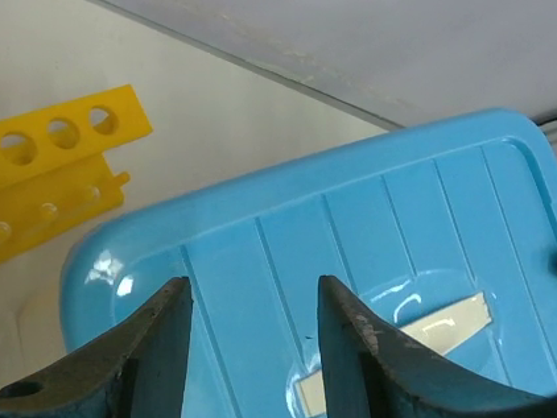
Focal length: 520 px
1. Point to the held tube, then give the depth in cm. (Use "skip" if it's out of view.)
skip
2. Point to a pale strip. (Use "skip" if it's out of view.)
(437, 332)
